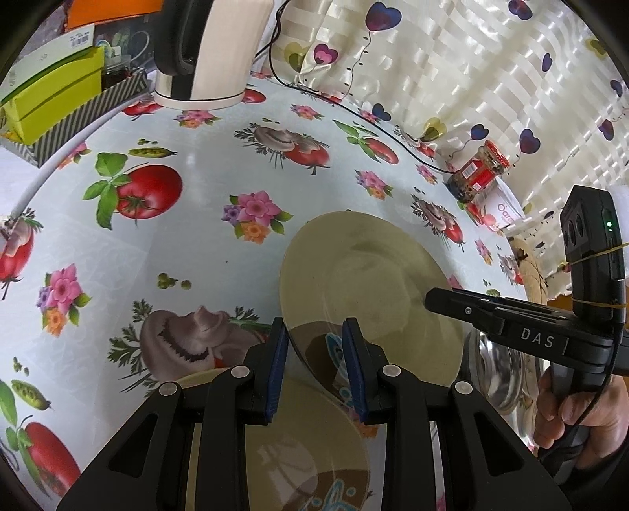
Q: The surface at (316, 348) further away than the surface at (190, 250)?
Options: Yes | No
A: No
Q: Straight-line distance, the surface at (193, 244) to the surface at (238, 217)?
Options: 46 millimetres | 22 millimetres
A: 46 millimetres
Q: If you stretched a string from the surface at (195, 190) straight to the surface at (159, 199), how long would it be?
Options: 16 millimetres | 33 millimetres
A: 33 millimetres
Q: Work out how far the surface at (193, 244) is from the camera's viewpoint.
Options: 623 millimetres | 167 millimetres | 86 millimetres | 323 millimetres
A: 167 millimetres
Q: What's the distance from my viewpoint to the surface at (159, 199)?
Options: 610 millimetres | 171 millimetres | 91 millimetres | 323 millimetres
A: 171 millimetres
